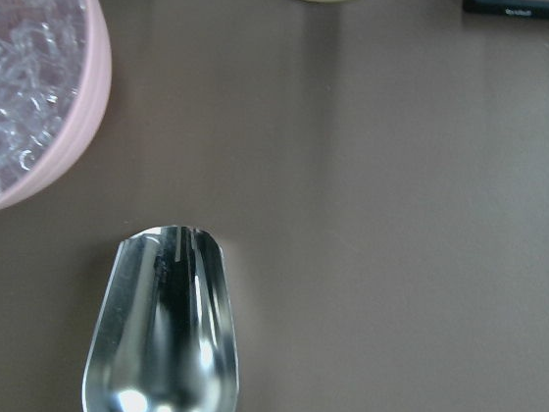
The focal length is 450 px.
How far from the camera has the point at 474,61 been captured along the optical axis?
30.8cm

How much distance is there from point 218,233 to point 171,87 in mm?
110

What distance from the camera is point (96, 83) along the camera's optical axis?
0.818ft

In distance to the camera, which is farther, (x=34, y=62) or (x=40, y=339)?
(x=40, y=339)

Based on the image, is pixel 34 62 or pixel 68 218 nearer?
pixel 34 62

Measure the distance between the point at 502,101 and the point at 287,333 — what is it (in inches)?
8.39

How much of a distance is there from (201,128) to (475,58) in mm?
194

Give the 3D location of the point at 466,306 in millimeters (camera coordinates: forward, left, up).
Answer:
(305, -127, -66)

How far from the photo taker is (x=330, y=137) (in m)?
0.312

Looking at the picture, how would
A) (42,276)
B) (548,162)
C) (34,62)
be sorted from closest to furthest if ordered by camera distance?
(34,62)
(548,162)
(42,276)

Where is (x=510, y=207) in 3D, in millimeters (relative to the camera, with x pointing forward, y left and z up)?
(305, -156, -1)

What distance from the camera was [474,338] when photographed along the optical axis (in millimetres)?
304

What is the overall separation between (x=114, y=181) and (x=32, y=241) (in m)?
0.075

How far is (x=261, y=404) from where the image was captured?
0.311 meters

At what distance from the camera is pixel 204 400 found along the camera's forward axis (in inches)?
11.28

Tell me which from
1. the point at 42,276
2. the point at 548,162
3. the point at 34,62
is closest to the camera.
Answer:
the point at 34,62

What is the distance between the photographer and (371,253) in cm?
30.9

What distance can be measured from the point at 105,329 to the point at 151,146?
12.6 centimetres

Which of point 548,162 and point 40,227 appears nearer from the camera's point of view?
point 548,162

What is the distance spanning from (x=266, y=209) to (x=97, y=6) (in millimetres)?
162

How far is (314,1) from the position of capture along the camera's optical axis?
315mm

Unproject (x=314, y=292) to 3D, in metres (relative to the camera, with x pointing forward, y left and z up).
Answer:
(0.311, -0.027, -0.059)

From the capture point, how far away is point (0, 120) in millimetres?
276
